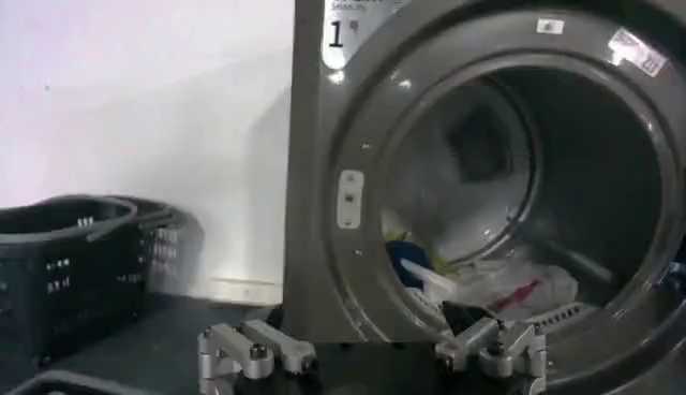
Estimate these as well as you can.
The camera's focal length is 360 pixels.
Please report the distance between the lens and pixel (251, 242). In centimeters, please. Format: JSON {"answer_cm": 7}
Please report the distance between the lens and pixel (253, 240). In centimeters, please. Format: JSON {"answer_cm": 7}
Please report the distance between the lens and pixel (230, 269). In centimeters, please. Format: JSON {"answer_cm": 7}
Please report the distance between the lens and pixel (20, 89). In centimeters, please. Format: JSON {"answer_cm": 7}
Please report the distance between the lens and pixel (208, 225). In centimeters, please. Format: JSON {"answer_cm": 7}
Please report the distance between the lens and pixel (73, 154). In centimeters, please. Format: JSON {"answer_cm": 7}
